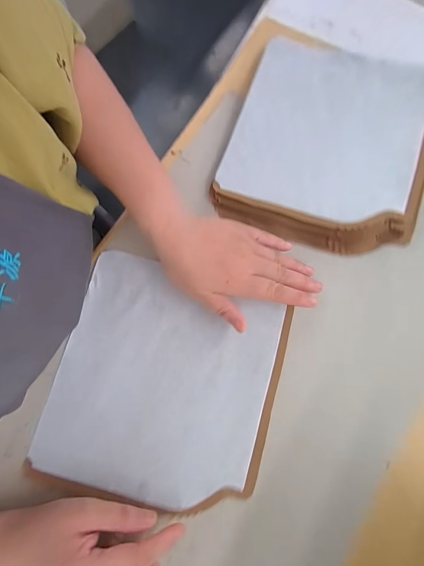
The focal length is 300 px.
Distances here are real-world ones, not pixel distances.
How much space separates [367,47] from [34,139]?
46.2cm

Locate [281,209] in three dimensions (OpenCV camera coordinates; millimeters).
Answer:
(75, -79, 338)

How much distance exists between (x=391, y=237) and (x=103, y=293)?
32.6 centimetres

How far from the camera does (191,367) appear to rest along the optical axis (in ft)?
0.979

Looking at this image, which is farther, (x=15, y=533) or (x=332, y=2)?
(x=332, y=2)

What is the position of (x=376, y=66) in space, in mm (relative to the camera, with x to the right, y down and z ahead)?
(200, -262, 394)

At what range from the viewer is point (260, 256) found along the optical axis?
0.993 ft

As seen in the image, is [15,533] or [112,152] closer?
[15,533]

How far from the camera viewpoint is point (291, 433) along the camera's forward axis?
0.941 feet

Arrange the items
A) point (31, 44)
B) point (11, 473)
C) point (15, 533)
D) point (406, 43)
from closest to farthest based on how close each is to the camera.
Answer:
point (31, 44) < point (15, 533) < point (11, 473) < point (406, 43)

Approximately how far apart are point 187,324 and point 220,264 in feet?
0.244

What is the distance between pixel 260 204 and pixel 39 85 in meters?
0.222

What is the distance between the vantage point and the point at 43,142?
197 mm

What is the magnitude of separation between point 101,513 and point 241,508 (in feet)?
0.411

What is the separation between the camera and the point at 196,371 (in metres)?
0.297

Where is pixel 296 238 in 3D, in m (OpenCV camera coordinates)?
(0.095, -0.048, 0.346)

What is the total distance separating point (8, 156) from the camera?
17.4 centimetres

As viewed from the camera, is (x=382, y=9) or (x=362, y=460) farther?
(x=382, y=9)

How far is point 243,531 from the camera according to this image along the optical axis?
25.5cm

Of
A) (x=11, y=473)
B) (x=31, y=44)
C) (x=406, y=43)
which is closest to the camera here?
(x=31, y=44)

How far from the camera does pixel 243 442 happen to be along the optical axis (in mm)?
276

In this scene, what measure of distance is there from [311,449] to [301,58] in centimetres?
45.5

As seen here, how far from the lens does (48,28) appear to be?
0.206 metres
